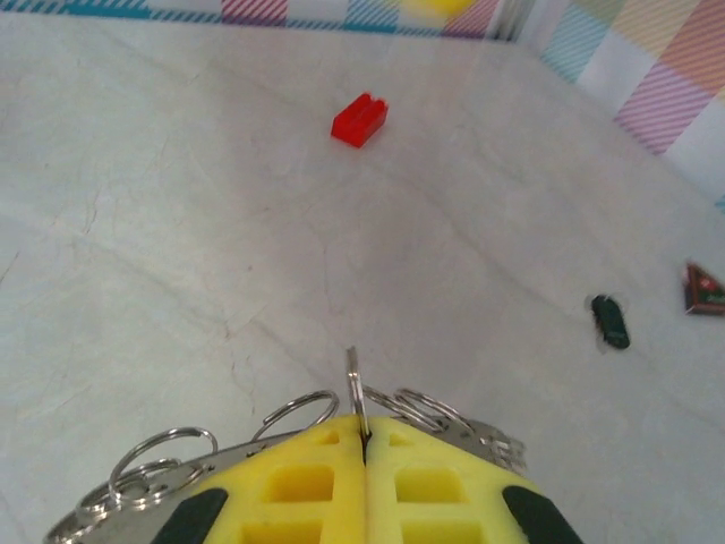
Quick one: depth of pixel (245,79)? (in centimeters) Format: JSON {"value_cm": 45.8}
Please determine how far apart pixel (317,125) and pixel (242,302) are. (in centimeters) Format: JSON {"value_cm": 22.4}
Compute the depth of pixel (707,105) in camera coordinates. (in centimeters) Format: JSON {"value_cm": 50.9}
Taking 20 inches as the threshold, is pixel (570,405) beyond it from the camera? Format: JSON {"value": false}
